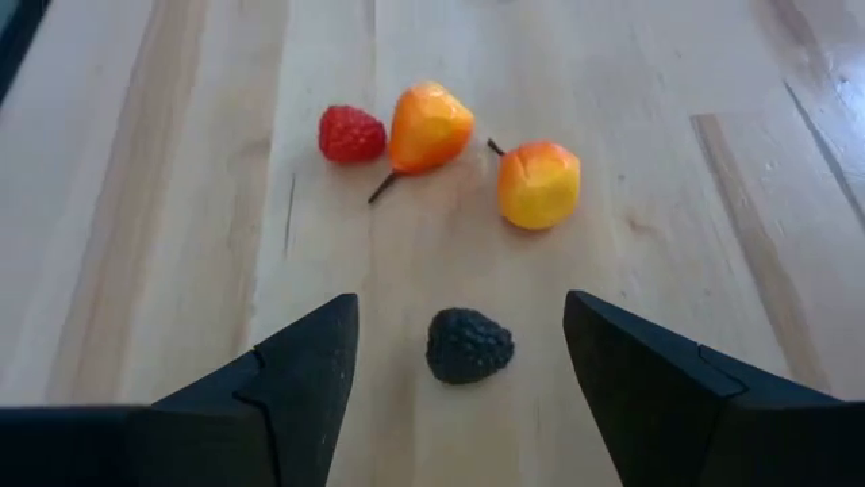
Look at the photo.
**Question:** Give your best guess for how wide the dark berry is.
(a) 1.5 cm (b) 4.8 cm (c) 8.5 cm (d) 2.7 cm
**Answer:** (d)

